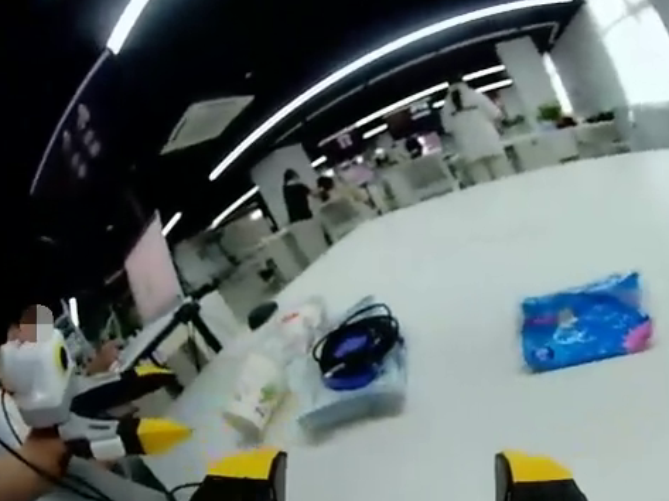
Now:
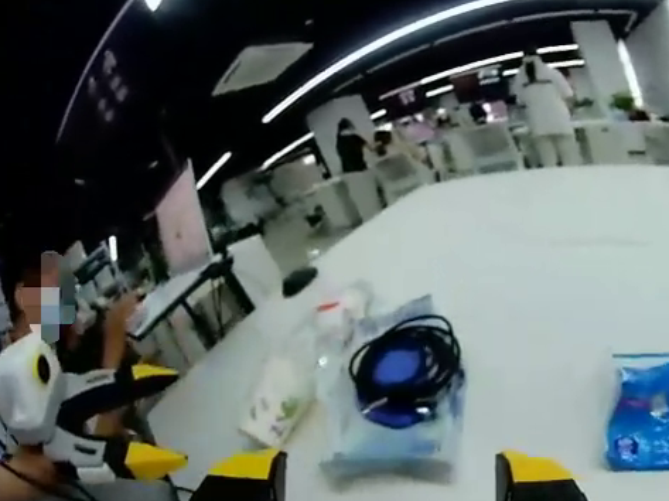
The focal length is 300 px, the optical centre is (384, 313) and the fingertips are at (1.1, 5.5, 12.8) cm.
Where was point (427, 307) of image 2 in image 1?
[370, 301]
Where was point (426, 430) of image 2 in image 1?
[378, 382]
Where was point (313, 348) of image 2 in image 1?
[281, 353]
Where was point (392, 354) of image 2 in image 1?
[346, 340]
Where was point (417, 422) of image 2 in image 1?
[372, 380]
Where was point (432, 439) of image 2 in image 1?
[383, 385]
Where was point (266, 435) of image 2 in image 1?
[251, 415]
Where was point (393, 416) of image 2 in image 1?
[353, 380]
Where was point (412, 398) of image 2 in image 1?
[364, 361]
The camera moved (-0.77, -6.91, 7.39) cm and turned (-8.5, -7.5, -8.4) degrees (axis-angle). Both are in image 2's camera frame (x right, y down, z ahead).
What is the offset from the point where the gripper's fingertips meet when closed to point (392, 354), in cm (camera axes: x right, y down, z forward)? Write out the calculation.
Match in image 1: (346, 340)
Lens distortion: small
Corrected for the turn = (346, 340) rotated by (8.5, 7.5, 8.4) degrees = (385, 293)
Disparity in y = 293 − 354 = -61 px
Pixels from centre = 293 − 313 = -20 px
Depth = (focal length × move down − pixels from centre × move ahead) / disparity = (300 × (-6.91) − (-20) × 7.39) / (-61) = (-2073 − (-147.8)) / (-61) = -1925.2 / (-61) = 31.6 cm
Right of the camera = (x − centre x) × depth / focal length = (392 − 384) × 31.6 / 300 = 0.8 cm
Down from the camera = (y − centre y) × depth / focal length = (354 − 313) × 31.6 / 300 = 4.3 cm
Offset = (right, down, depth) − fingertips = (0.8, 4.3, 31.6) − (1.1, 5.5, 12.8) = (-0.3, -1.2, 18.8) cm
Would the fingertips close on that exact spot? no
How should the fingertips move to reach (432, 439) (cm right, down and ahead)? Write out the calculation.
Match in image 1: (383, 385)
Lens distortion: too large to triangulate
Depth ≈ 21.5 cm
Right of the camera ≈ 3.7 cm
Down from the camera ≈ 9.7 cm
Offset = (right, down, depth) − fingertips = (3.7, 9.7, 21.5) − (1.1, 5.5, 12.8) = (2.6, 4.2, 8.7) cm
Would the fingertips close on that exact spot? no
